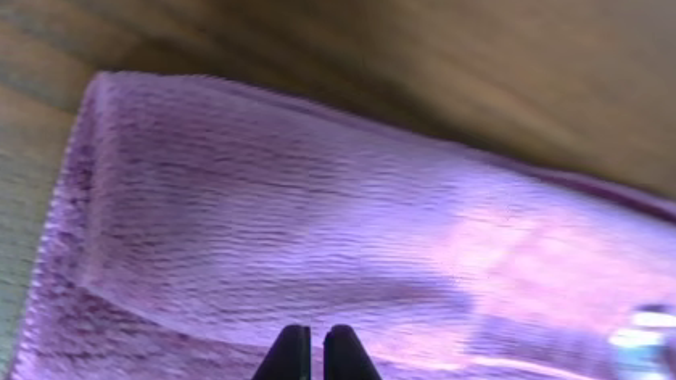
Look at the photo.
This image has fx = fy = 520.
By what amount is the point at (459, 66) deeper than the point at (453, 184) (cm)? A rough figure will do.
Answer:
3
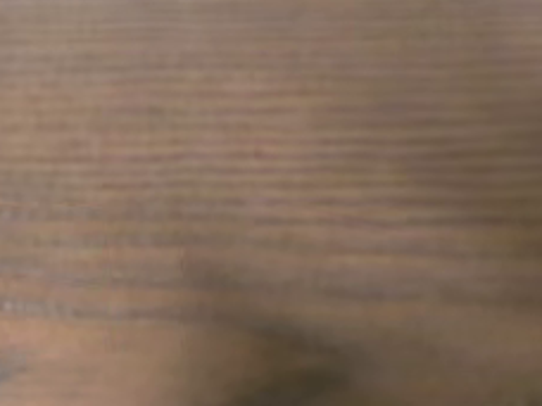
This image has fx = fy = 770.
By what amount is the point at (293, 20) deeper than the point at (272, 293) (cm)? A rough figure will do.
Answer:
4
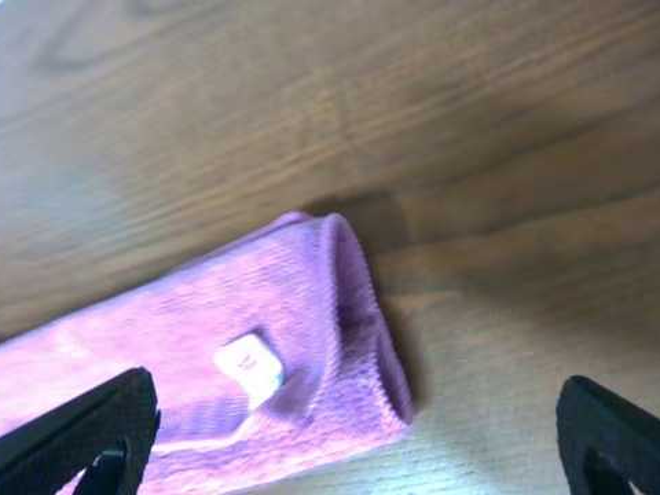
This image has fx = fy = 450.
By what amount is the point at (171, 216) deeper than the point at (465, 274) (cm)? A rough figure will do.
Answer:
8
